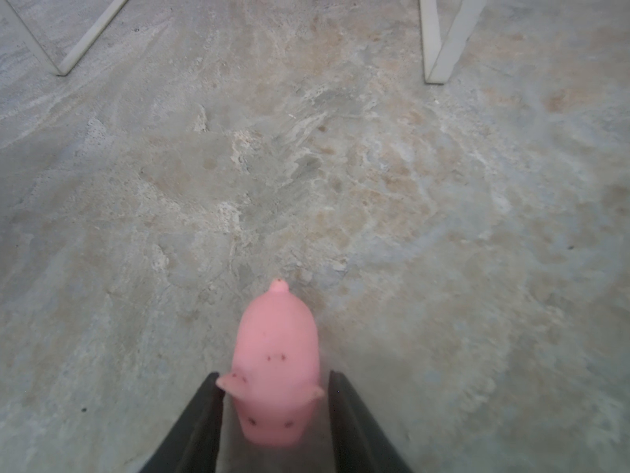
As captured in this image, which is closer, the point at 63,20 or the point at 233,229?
the point at 233,229

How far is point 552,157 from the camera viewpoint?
158 millimetres

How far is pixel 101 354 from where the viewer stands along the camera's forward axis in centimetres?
10.4

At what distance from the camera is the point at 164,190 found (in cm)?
14.3

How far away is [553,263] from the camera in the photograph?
13.2 centimetres

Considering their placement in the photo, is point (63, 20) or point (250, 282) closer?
point (250, 282)

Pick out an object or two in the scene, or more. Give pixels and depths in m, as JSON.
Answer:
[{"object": "small pink pig", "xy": [276, 340], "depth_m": 0.088}]

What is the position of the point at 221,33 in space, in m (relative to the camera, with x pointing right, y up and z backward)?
(-0.079, 0.157, -0.211)

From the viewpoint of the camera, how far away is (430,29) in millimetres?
207

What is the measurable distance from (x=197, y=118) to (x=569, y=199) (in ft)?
0.688

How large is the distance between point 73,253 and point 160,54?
6.48 inches

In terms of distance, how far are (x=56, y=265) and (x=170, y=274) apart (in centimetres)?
6.3

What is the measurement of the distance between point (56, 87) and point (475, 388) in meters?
0.319

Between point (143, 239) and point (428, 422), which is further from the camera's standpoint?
point (143, 239)

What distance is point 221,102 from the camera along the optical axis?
0.574 ft

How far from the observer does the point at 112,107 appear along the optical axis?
0.172m

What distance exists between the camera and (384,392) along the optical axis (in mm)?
105

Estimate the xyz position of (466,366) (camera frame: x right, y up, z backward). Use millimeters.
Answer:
(57, -47, -111)
